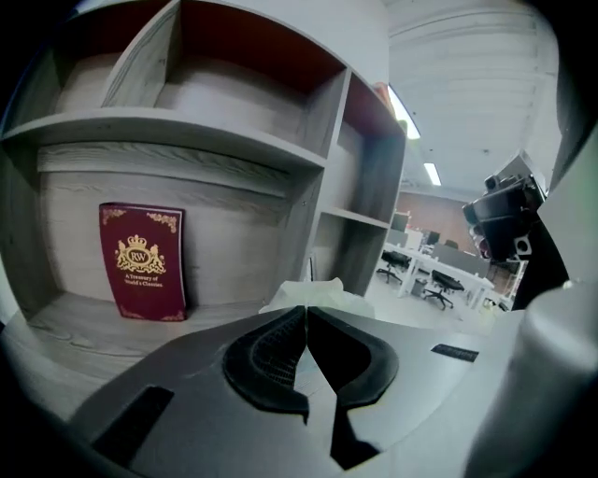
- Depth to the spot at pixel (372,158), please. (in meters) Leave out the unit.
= 0.39
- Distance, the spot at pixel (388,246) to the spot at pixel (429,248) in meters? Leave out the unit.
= 2.42
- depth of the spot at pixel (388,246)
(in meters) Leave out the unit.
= 2.14
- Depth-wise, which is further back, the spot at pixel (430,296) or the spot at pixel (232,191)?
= spot at pixel (430,296)
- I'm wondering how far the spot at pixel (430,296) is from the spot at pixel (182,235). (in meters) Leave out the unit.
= 3.35
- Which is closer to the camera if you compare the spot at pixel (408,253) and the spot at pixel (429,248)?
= spot at pixel (408,253)
